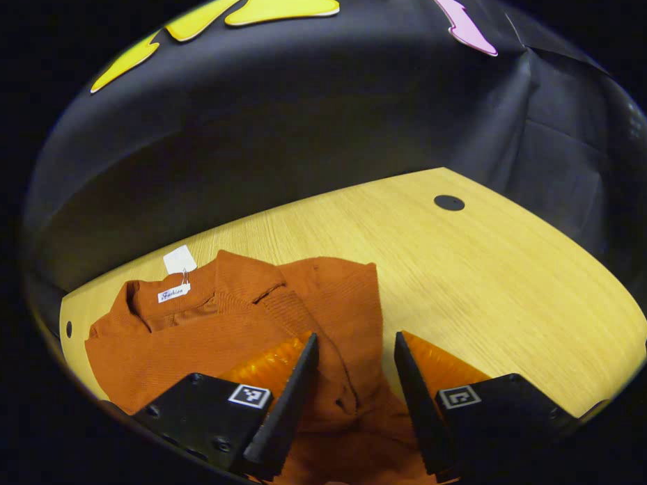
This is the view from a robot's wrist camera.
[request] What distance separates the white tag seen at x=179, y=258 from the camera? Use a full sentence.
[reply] The z-distance from the camera to the white tag seen at x=179, y=258 is 11.5 inches.
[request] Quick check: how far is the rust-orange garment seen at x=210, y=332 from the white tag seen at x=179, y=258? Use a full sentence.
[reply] From the rust-orange garment seen at x=210, y=332 to the white tag seen at x=179, y=258 it is 6.7 inches.
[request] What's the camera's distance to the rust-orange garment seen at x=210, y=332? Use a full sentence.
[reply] The estimated depth of the rust-orange garment seen at x=210, y=332 from the camera is 7.3 inches.
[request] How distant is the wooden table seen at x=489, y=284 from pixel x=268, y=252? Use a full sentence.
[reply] Pixel x=268, y=252 and the wooden table seen at x=489, y=284 are 11.2 inches apart.
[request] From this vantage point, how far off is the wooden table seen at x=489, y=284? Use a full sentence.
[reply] The wooden table seen at x=489, y=284 sits 7.8 inches from the camera.
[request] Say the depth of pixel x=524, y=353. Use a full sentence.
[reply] Along the camera's viewing axis, pixel x=524, y=353 is 4.8 inches out.
